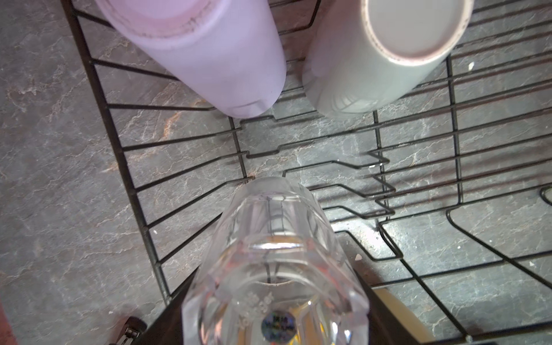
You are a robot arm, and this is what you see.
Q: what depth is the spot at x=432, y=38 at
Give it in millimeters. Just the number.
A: 93
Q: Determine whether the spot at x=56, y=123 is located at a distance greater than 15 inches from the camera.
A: No.
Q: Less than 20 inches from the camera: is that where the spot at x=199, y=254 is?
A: Yes.
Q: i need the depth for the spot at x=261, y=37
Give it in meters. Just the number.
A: 0.106
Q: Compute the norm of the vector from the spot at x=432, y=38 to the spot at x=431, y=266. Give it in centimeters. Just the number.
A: 26.7
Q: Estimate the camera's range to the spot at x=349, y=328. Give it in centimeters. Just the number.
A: 7.1
